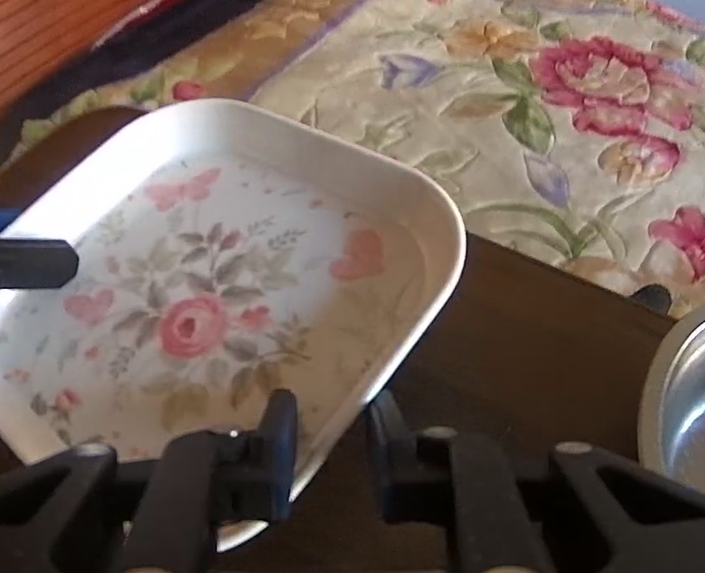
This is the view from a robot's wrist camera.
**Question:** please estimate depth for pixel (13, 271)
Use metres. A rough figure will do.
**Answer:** About 0.16 m from the camera.

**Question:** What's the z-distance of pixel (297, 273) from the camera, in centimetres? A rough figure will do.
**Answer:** Maybe 17 cm.

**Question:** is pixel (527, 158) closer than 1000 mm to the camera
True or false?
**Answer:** true

